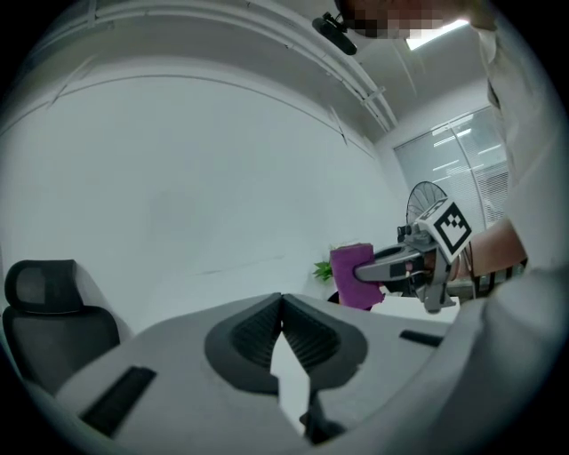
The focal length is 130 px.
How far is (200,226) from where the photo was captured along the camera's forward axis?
1.356ft

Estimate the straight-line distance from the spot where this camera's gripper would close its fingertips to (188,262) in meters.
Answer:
0.417

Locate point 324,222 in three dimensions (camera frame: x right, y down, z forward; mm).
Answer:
(230, -28, 749)

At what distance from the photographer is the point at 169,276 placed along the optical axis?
330 mm

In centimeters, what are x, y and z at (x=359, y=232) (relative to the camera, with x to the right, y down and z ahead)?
(57.7, 3.8, 95.7)

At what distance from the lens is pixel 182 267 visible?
359mm

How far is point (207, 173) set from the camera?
0.456 meters

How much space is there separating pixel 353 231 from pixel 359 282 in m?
0.827

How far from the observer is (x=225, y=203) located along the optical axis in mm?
474

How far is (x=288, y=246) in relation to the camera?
1.920 feet

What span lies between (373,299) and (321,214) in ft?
2.014

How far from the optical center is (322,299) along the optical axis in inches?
24.93

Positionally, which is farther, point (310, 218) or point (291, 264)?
point (310, 218)

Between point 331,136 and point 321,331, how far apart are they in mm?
1434

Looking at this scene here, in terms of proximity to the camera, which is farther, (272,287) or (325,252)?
(325,252)

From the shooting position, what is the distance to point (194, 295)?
1.178ft

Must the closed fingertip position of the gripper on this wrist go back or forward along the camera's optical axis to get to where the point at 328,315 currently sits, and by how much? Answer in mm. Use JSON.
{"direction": "back", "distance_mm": 41}

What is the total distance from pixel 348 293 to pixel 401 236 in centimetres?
231.9

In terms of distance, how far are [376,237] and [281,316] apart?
1.365 meters

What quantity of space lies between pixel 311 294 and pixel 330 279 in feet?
0.500

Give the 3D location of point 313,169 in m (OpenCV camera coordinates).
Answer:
(0.181, -0.370, 0.802)

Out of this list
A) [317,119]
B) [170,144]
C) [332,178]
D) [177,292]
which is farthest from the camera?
[317,119]

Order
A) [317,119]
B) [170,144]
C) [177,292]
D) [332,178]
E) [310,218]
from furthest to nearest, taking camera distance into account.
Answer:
[317,119], [332,178], [310,218], [170,144], [177,292]

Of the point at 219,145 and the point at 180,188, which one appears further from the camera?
the point at 219,145

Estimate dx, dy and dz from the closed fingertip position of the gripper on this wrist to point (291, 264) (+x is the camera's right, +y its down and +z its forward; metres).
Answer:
(0.020, 0.109, 0.464)

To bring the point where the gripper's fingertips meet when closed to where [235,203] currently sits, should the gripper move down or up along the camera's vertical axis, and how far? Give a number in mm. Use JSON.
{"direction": "up", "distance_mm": 144}

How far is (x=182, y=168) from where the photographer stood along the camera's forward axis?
1.332 ft
